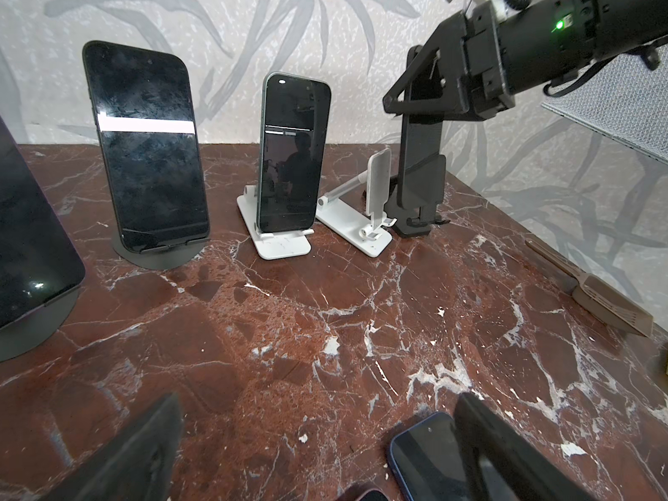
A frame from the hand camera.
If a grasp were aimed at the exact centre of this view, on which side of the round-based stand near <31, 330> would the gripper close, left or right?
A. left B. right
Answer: B.
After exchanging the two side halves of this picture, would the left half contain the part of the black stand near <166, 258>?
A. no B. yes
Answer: A.
